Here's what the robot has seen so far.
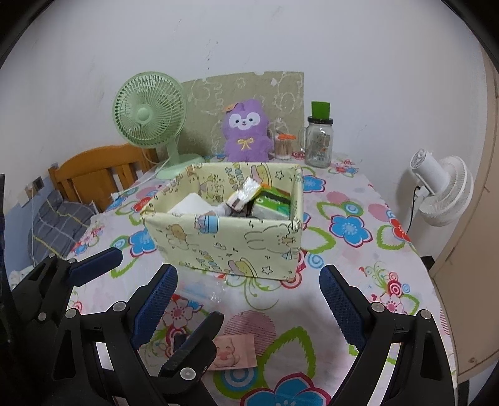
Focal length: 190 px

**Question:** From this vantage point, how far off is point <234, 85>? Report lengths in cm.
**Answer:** The camera is 51.2 cm from point <234, 85>.

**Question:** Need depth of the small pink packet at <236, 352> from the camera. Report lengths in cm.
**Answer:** About 15.6 cm.

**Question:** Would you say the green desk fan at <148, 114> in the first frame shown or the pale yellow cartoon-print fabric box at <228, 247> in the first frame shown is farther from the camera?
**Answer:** The green desk fan, by depth.

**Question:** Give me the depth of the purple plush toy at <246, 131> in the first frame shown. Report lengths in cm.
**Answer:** Roughly 49.5 cm from the viewpoint.

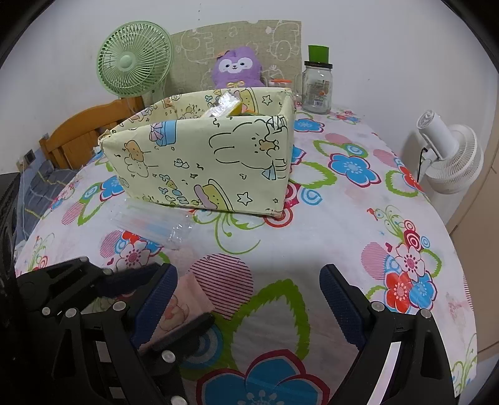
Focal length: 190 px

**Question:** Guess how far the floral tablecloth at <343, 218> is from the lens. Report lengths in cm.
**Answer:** Roughly 17.7 cm from the viewpoint.

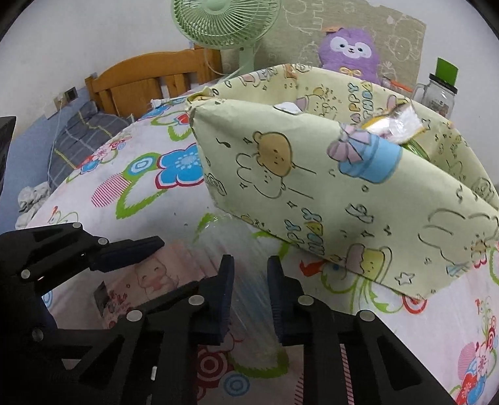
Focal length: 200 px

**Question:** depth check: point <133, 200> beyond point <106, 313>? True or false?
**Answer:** True

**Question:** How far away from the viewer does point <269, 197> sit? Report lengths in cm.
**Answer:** Roughly 11.2 cm from the viewpoint.

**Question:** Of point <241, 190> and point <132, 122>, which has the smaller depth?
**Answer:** Point <241, 190> is closest.

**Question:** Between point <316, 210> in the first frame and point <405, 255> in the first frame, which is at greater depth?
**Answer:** Point <316, 210> in the first frame, it's more distant.

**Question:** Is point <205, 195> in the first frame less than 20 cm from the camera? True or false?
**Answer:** False

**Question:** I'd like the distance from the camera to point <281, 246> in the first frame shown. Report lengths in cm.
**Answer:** It's 19.1 cm away.

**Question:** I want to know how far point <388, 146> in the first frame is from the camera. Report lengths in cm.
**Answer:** It's about 54.1 cm away.

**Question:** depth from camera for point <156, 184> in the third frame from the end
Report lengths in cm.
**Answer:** Close to 50.9 cm.

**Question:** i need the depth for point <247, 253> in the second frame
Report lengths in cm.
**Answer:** 15.9 cm.

